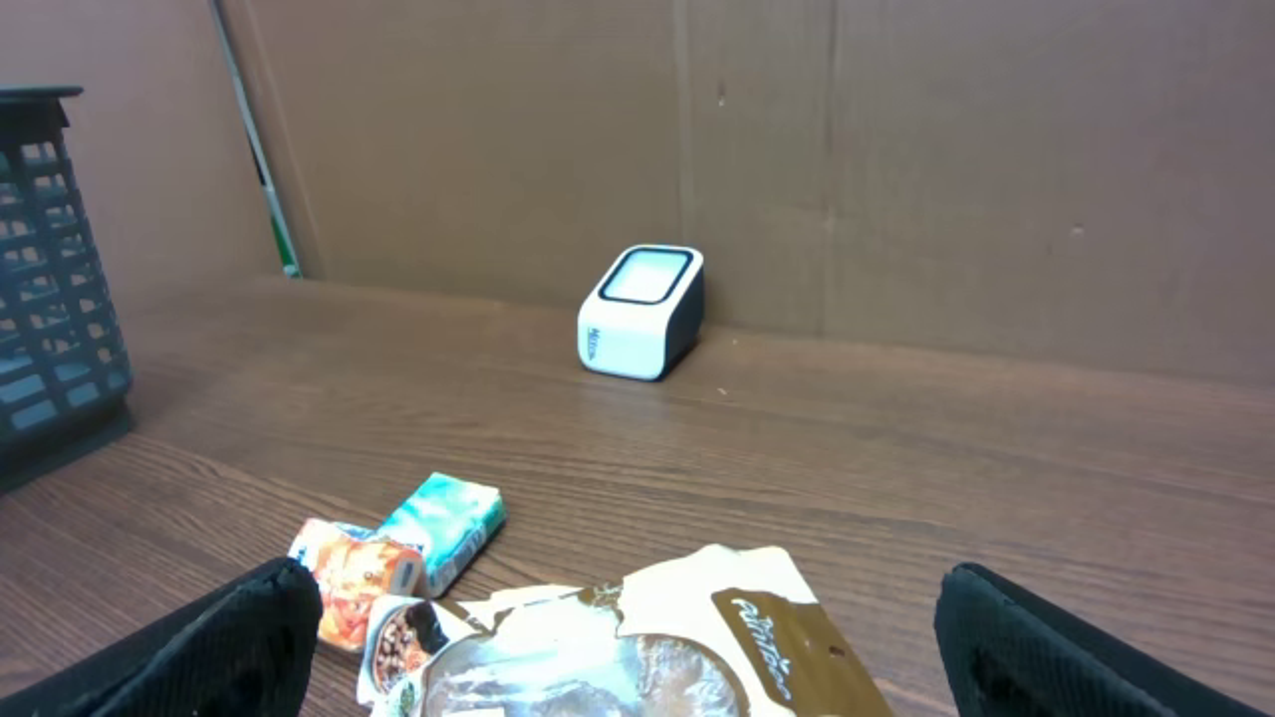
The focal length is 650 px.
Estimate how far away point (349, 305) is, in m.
0.845
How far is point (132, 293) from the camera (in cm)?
92.4
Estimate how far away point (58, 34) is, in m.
0.806
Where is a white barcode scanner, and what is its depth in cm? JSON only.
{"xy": [640, 321], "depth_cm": 55.9}
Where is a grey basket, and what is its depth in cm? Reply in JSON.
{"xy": [64, 359], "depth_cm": 49.8}
